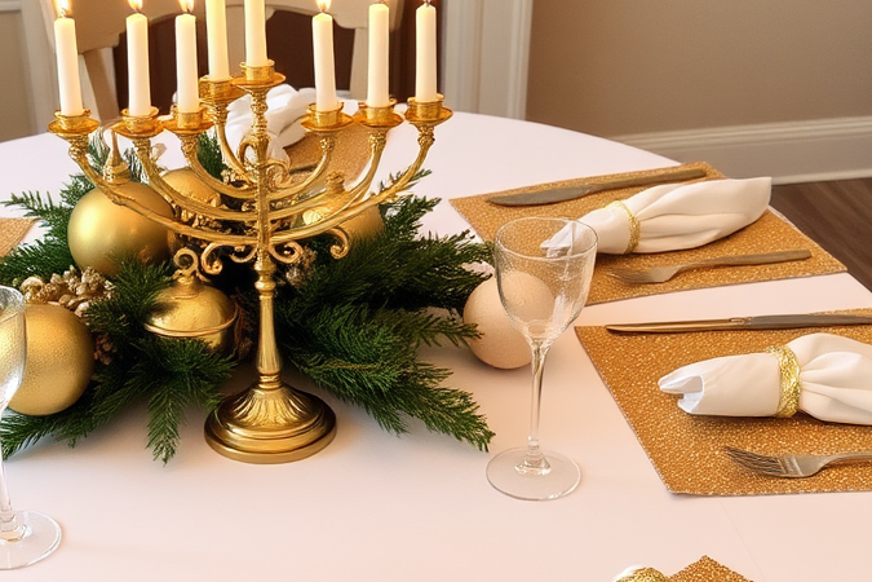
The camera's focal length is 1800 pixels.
Operator: Is the gold glitter placemat near (694, 274) at less than 70 inches from the camera? (yes/no)
Robot: yes
Operator: Can you measure the gold candelabra near (256, 226) to the spot at (751, 507)? Round it.
Robot: 14 inches
Operator: Between the spot at (390, 404) and the gold glitter placemat near (694, 274), what's the distance? Round it.
Robot: 12 inches
Operator: How far off is the spot at (390, 404) from whoever took this picture? Round it.
Robot: 45 inches
